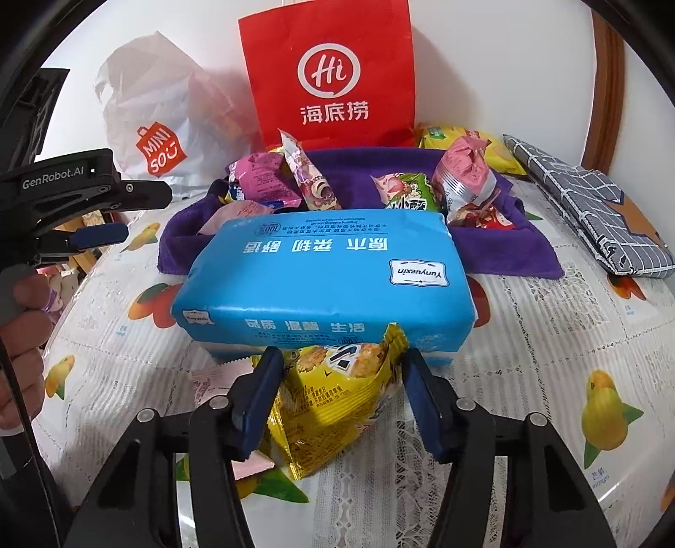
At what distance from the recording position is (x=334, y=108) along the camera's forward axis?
0.295 m

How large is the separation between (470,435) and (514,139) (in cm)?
44.2

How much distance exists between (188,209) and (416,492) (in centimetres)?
31.1

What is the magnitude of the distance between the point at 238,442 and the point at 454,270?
0.113 metres

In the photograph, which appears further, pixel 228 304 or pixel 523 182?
pixel 523 182

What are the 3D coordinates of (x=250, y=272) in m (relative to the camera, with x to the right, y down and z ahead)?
(-0.046, -0.007, 0.125)

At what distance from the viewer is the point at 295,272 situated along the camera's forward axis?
0.123 m

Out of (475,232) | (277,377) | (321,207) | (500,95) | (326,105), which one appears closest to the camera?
(277,377)

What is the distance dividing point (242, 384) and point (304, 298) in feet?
0.152

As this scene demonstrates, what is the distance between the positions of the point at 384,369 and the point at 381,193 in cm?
20.4

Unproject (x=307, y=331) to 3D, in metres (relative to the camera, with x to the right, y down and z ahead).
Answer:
(-0.016, 0.020, 0.115)

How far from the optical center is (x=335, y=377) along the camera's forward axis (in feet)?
0.309

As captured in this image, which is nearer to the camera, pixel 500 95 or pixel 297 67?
pixel 297 67

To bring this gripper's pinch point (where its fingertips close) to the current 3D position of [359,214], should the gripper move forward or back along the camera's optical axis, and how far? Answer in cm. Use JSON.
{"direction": "forward", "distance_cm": 2.1}

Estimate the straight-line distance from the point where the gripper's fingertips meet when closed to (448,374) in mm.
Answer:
63

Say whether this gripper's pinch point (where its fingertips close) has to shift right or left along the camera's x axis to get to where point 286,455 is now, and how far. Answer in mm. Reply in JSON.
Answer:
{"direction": "left", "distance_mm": 26}

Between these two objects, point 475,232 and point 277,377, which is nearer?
point 277,377

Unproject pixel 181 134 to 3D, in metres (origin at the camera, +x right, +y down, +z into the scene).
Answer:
(-0.238, -0.225, 0.279)

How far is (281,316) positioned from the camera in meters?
0.111

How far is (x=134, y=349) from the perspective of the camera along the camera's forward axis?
166 mm

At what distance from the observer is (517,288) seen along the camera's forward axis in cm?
17.4

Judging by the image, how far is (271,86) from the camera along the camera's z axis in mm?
272

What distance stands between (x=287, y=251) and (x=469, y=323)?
0.310 ft

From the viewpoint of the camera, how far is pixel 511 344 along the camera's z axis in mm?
144

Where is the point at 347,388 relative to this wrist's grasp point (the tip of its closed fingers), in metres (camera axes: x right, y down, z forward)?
(0.001, 0.001, -0.037)

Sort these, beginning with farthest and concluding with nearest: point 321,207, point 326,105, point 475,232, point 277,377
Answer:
1. point 326,105
2. point 321,207
3. point 475,232
4. point 277,377

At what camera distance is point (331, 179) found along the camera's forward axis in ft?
1.057
